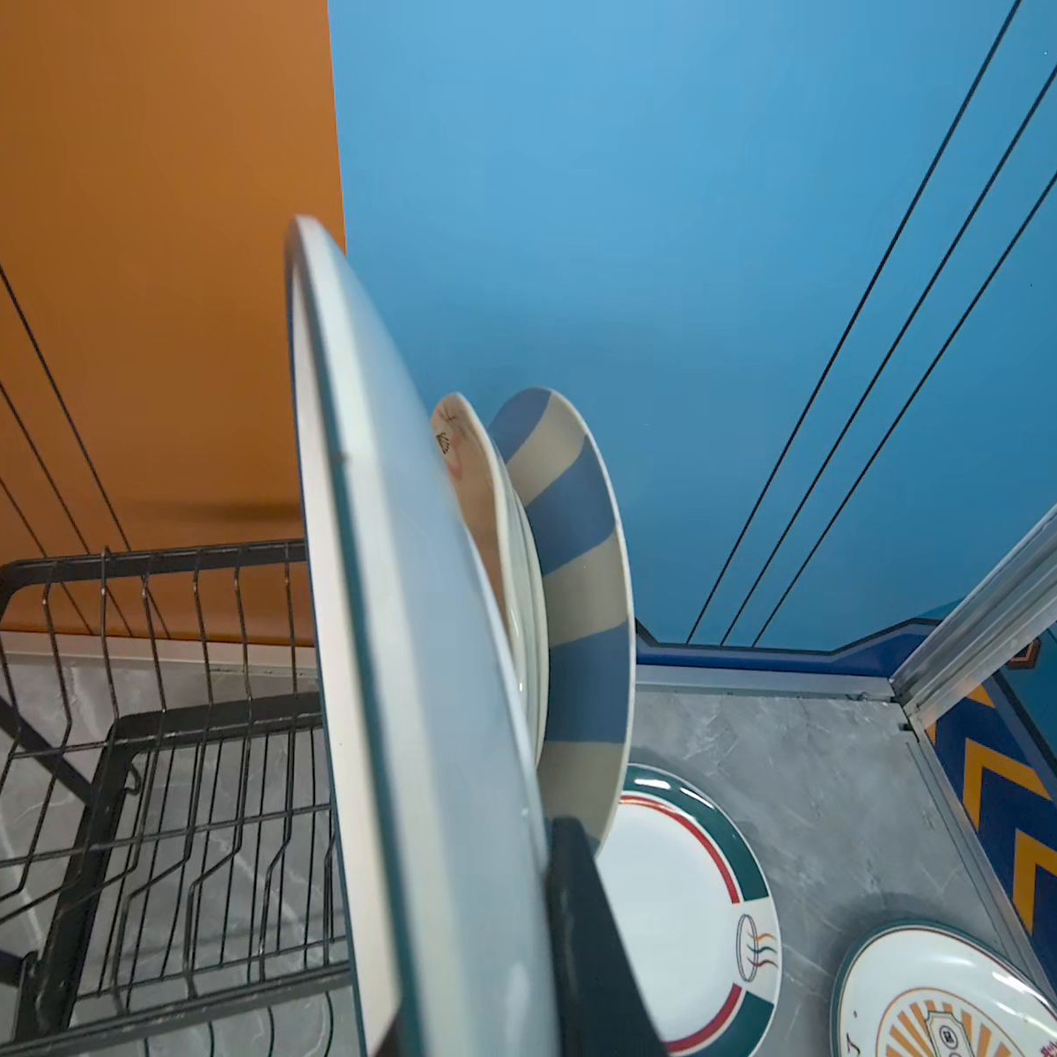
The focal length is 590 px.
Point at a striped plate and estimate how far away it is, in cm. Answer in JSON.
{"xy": [537, 431], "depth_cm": 25.3}
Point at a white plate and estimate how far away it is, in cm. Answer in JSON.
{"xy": [931, 996], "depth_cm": 44.4}
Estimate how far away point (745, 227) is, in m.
0.344
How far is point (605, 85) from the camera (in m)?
0.297
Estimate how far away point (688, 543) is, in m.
0.522
